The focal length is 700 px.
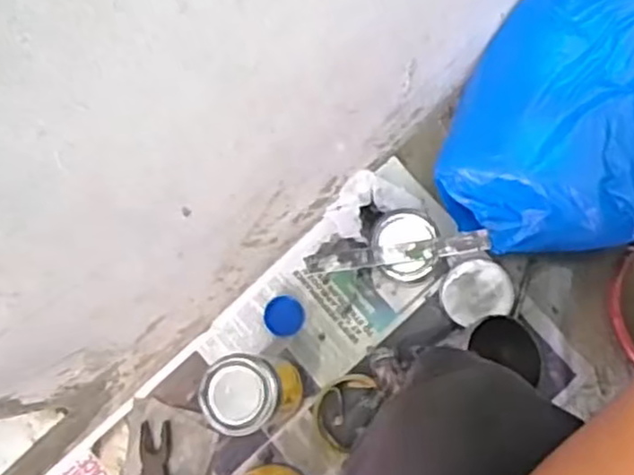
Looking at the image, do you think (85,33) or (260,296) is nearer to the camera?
(85,33)

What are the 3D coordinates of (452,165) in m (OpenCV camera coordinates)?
(0.133, -0.071, 0.684)

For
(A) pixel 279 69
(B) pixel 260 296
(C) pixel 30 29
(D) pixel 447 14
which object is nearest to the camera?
(C) pixel 30 29

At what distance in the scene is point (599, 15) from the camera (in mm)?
619

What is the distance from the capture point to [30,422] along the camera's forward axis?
686 millimetres

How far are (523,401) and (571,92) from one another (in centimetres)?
32.9

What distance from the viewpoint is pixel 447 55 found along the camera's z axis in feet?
2.180

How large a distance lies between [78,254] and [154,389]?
38.3 cm

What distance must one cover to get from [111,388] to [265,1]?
47.5cm

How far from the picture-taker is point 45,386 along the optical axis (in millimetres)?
595

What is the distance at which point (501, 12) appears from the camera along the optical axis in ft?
2.185

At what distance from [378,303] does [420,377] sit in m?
0.327

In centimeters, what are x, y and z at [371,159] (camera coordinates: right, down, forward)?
(5.8, -8.3, 73.8)

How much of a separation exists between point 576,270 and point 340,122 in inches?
12.57

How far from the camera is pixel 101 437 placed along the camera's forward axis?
0.806 meters

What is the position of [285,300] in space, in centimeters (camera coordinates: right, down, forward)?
(-3.5, 7.0, 78.4)

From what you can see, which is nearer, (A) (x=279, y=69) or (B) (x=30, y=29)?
(B) (x=30, y=29)

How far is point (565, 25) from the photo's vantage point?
0.626 m

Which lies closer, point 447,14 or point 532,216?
point 447,14

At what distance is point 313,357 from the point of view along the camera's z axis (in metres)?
0.777

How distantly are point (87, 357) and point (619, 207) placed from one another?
48.4 centimetres

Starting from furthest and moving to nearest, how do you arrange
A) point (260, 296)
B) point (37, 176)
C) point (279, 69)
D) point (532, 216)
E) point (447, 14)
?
point (260, 296) → point (532, 216) → point (447, 14) → point (279, 69) → point (37, 176)

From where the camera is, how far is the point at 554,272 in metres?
0.741
